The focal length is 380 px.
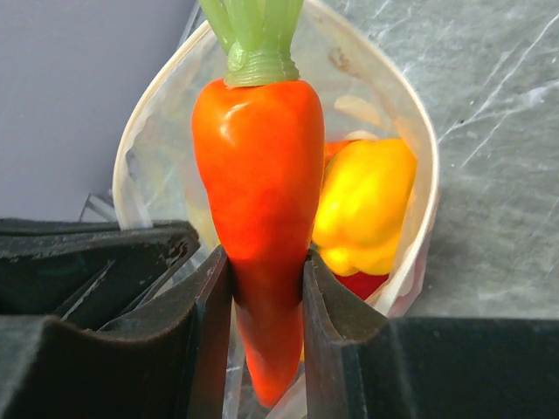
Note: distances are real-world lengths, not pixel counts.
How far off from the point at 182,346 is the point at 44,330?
33 mm

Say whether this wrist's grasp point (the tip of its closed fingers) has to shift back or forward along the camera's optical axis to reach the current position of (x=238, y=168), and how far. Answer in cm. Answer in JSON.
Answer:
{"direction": "back", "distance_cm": 4.4}

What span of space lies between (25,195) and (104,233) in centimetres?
38.1

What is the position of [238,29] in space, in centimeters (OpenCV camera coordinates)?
(-1.1, -4.8, 10.1)

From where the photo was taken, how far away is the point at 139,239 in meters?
0.16

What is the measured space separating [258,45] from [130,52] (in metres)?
0.47

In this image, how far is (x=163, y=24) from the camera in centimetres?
51.8

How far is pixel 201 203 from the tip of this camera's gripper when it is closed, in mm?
59

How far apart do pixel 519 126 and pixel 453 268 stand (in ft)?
0.43

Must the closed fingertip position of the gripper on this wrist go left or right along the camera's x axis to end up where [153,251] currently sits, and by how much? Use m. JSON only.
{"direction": "left", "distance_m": 0.052}

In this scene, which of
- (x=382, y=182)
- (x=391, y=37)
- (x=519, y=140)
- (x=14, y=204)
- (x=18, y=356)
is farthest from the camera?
(x=14, y=204)

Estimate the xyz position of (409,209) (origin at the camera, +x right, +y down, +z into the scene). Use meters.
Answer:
(0.073, 0.000, 0.212)

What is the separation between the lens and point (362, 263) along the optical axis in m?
0.22

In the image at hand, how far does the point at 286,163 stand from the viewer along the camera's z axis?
105 millimetres

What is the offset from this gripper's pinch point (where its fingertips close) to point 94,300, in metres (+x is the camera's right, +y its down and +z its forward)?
(-0.074, 0.021, 0.012)

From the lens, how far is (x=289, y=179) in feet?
0.35

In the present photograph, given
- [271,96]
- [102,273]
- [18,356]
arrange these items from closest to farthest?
[18,356]
[271,96]
[102,273]

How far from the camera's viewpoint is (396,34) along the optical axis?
0.37 m

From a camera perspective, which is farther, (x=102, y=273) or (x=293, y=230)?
(x=102, y=273)

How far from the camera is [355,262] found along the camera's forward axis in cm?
22.3

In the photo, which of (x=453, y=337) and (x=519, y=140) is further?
(x=519, y=140)

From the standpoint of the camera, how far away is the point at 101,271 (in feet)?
0.52

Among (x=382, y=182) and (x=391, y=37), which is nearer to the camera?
(x=382, y=182)

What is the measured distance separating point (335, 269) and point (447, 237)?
14.2 centimetres

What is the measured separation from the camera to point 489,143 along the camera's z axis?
0.32 metres

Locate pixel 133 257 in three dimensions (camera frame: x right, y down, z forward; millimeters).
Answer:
(-63, 21, 165)

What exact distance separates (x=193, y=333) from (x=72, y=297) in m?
0.11
